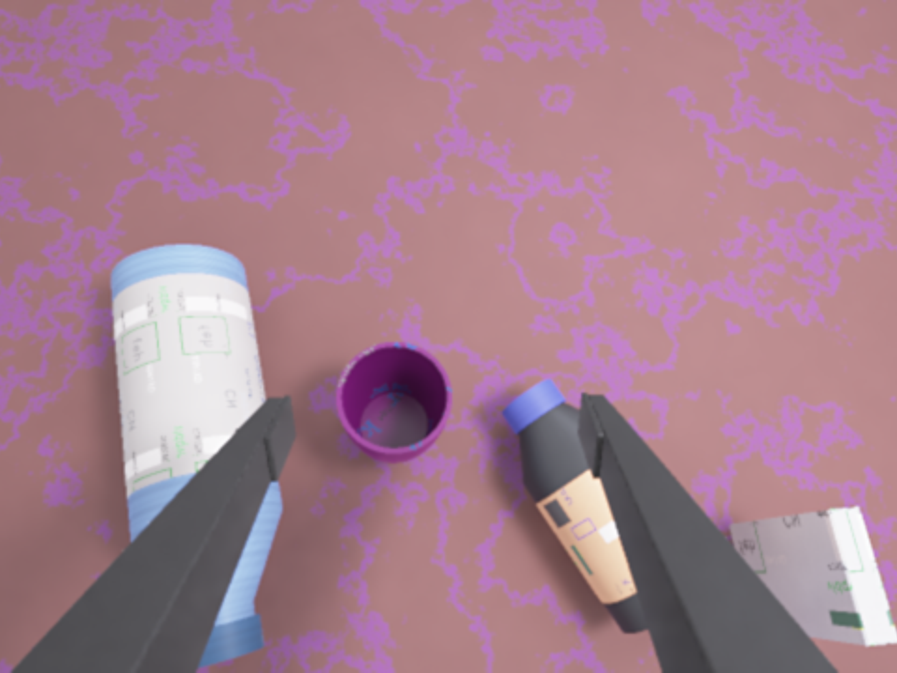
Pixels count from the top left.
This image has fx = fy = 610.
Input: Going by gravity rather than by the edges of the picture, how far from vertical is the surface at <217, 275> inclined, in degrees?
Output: 44°.
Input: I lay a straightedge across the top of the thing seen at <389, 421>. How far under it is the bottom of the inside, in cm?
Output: 6 centimeters.
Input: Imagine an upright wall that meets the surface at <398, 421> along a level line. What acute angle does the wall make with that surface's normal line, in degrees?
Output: 0°.
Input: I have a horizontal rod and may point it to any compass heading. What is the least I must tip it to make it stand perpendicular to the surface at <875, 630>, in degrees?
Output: 88°.
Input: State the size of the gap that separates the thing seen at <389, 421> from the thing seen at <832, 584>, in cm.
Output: 16 centimeters.
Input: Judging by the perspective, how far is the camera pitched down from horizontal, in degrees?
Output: 68°.
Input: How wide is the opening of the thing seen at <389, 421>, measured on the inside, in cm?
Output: 5 centimeters.
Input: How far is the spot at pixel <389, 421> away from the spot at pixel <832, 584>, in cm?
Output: 21 centimeters.
